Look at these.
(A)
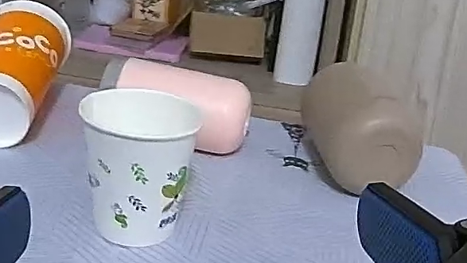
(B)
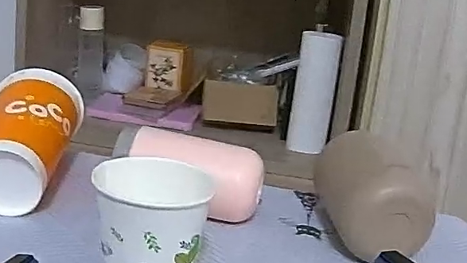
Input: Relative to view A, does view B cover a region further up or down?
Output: up
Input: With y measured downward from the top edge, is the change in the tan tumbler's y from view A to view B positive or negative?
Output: positive
